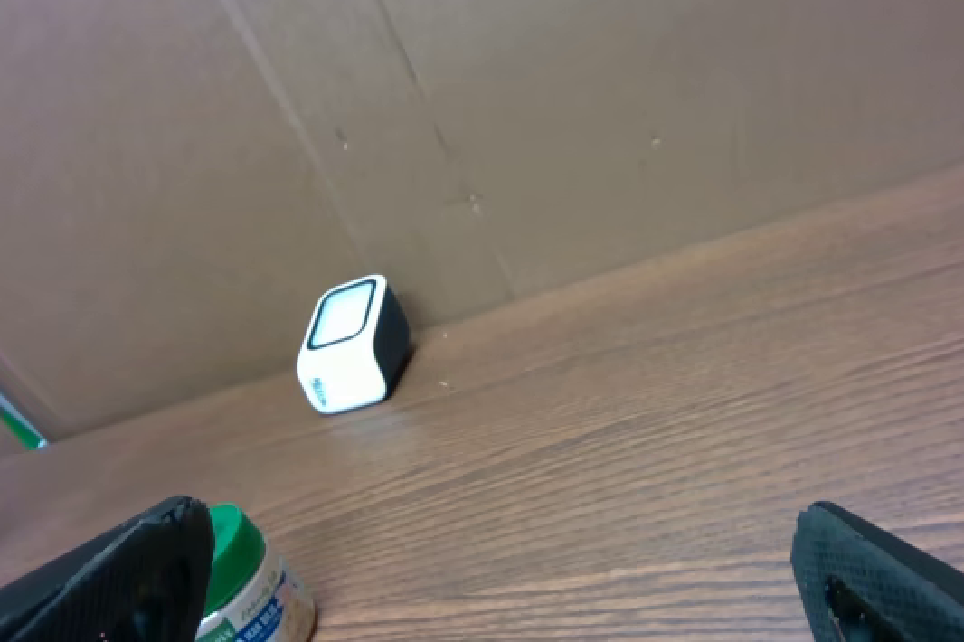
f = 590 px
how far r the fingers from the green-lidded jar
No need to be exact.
approximately 0.28 m
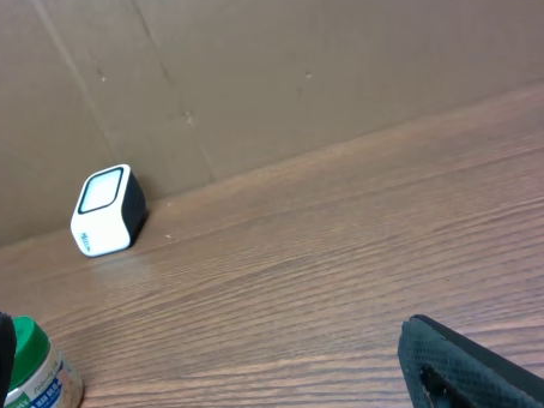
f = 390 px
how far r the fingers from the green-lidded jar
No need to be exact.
approximately 0.28 m
